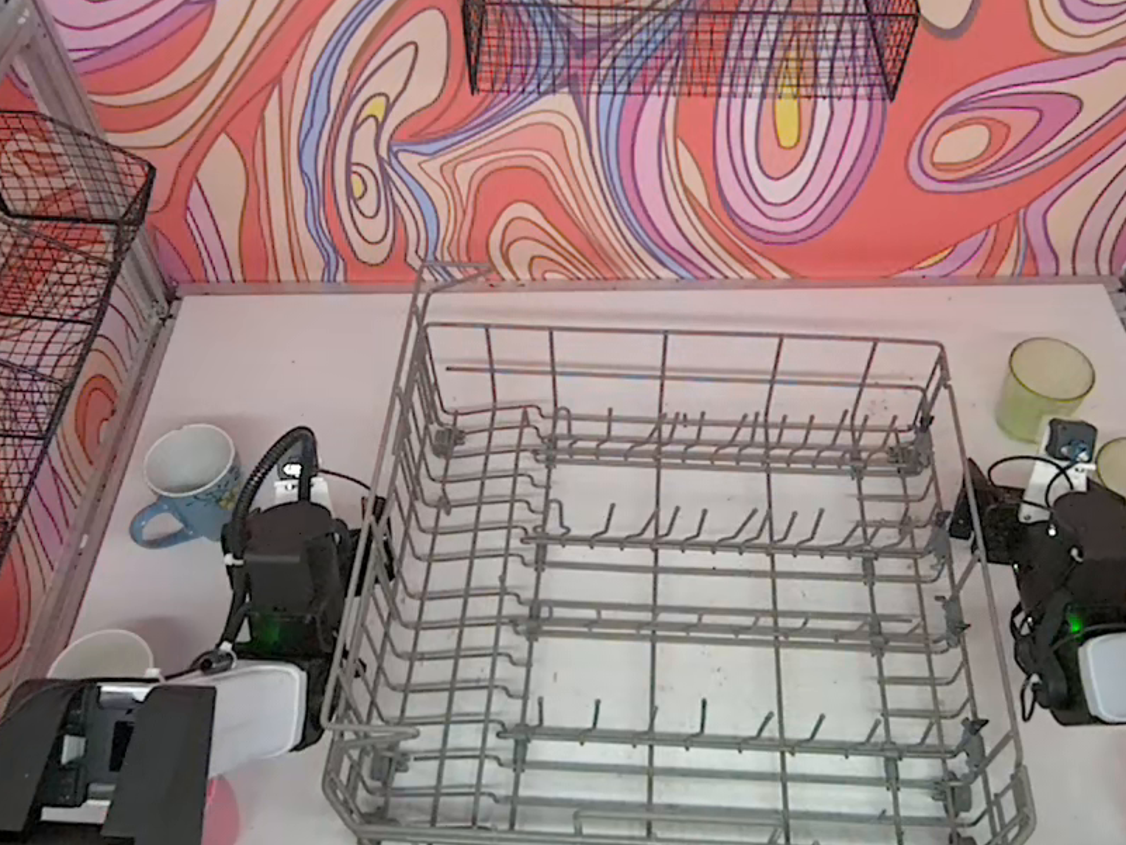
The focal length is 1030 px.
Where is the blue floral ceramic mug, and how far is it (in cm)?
(190, 470), 96.9 cm
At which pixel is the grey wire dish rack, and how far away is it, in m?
(609, 595), 0.955 m
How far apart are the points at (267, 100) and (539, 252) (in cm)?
34.9
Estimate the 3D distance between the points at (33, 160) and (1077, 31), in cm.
104.2
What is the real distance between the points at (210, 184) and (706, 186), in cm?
56.2
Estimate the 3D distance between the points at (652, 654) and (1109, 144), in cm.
76.7
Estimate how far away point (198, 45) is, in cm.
103.9
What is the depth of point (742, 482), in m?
1.03
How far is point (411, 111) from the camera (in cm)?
111.0
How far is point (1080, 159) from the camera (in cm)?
116.5
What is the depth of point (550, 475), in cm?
101.8
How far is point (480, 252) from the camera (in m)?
1.25
